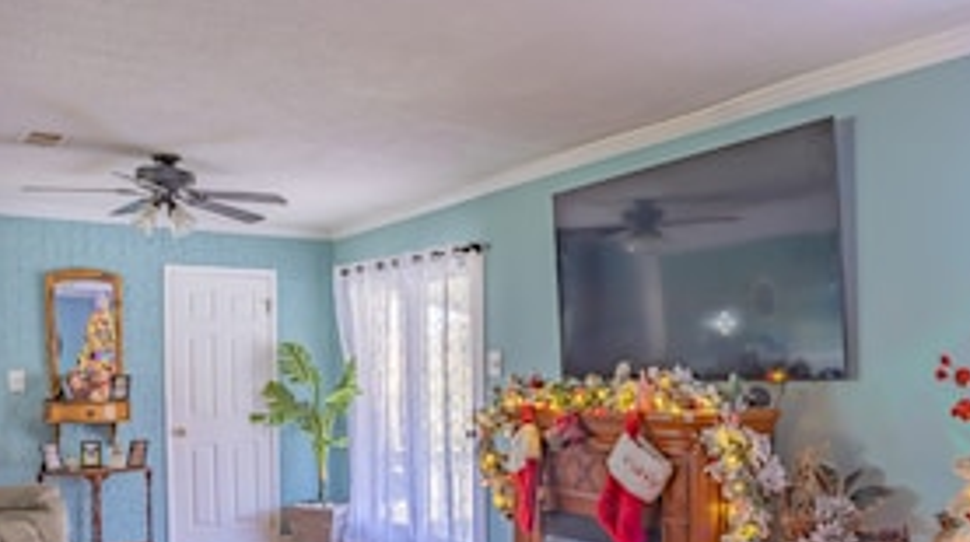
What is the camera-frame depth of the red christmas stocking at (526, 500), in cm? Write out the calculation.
Edges: (528, 459), (525, 532)
Actual size across the line of sight ≈ 32.1 cm
Size in pixels = √((528 − 525)² + (532 − 459)²) = 73 px
Focal length ≈ 900 px
Distance = focal length × actual size / size in pixels = 900 × 32.1 / 73 = 395.8 cm
